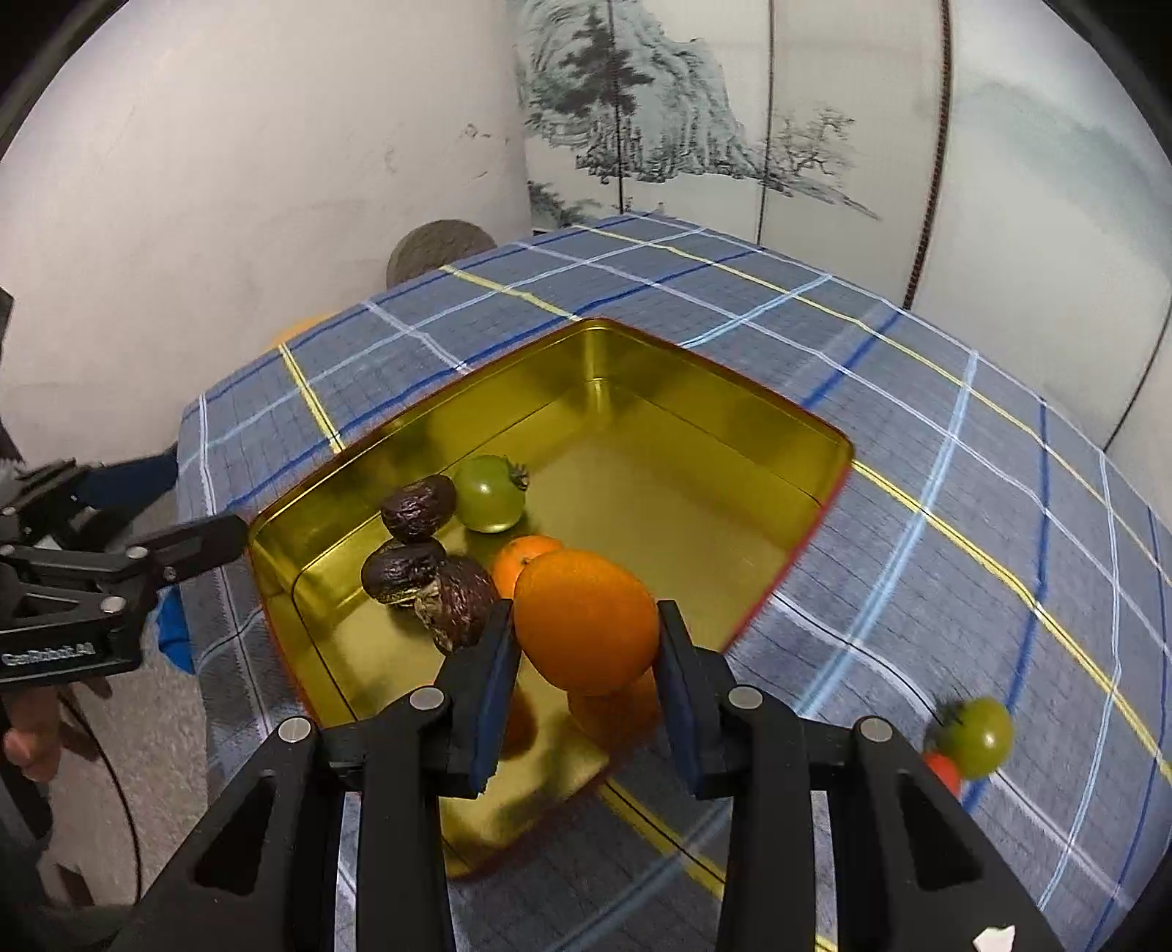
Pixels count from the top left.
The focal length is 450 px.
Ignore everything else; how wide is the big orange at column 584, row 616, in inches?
1.3 inches wide.
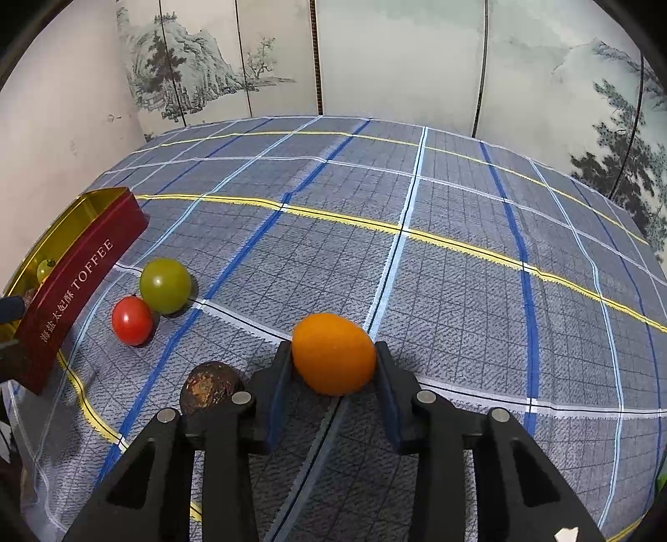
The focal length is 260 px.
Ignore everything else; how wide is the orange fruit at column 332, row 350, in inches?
1.4 inches wide.
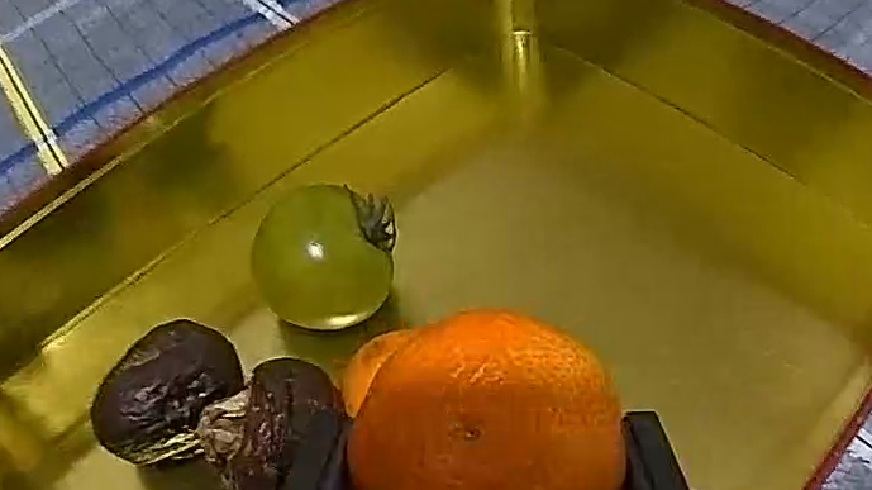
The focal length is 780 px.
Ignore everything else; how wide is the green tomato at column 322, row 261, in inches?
1.4 inches wide.
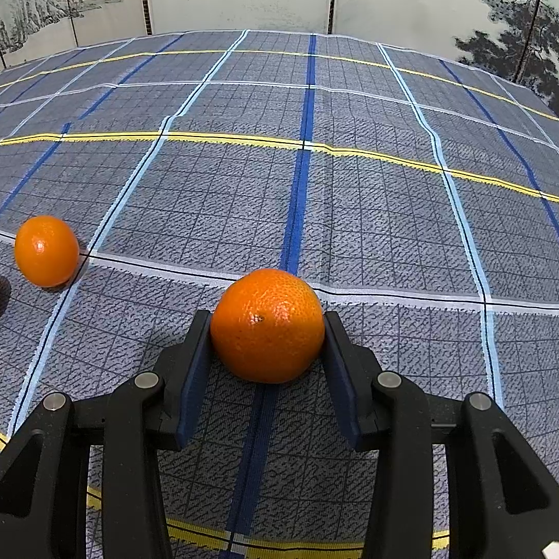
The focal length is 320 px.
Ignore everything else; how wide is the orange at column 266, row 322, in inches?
1.5 inches wide.
